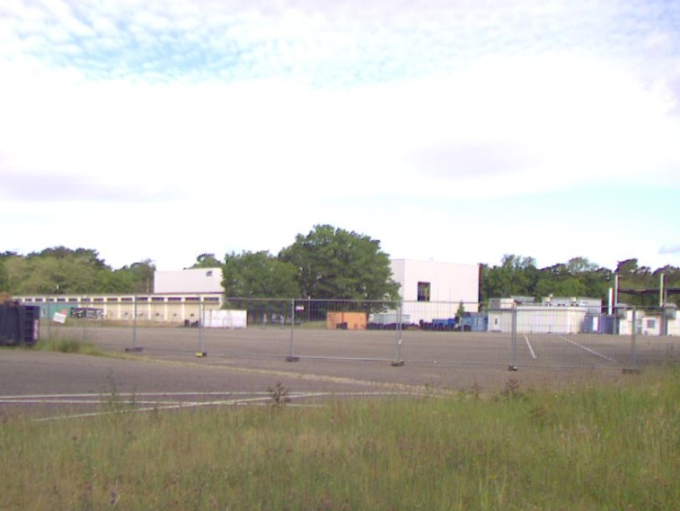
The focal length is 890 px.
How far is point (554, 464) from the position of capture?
24.3ft

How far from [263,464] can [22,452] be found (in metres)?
1.82

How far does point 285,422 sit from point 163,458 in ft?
7.31

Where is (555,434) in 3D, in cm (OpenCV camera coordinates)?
(214, 172, 902)

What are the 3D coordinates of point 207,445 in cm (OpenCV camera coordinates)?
(-108, 148, 706)

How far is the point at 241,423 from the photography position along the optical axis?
861 centimetres

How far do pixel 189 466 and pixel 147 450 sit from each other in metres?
0.41

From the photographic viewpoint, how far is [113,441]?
6.73 meters

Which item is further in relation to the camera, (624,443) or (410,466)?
(624,443)

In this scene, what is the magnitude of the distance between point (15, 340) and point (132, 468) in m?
28.0

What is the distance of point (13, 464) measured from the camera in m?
6.14

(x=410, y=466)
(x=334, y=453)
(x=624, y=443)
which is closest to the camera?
(x=410, y=466)

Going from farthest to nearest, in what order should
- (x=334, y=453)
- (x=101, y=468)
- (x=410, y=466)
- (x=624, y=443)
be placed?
(x=624, y=443) > (x=334, y=453) > (x=410, y=466) > (x=101, y=468)

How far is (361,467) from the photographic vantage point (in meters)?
6.82

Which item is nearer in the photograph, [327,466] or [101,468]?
[101,468]

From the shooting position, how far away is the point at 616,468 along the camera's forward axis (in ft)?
24.1

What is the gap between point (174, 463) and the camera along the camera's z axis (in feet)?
21.1

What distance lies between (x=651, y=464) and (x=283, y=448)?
2.78m

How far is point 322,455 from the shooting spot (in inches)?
275

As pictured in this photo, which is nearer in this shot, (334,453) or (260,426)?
(334,453)

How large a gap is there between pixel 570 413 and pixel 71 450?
523 centimetres

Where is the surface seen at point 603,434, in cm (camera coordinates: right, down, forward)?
(253, 169, 881)

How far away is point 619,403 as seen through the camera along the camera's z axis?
9.98 m
